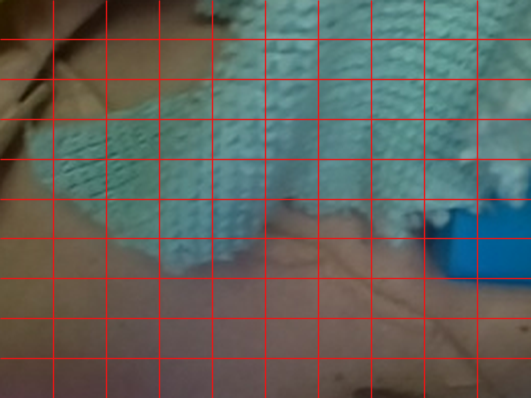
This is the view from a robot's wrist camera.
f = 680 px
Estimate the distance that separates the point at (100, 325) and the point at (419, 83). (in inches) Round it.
2 in
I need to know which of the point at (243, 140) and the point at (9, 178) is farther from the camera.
the point at (9, 178)
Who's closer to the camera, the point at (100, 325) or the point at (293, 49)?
the point at (293, 49)
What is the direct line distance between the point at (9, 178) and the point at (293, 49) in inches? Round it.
2 in
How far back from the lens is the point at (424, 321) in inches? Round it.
4 in
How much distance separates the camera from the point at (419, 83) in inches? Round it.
3 in
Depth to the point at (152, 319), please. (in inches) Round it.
4 in
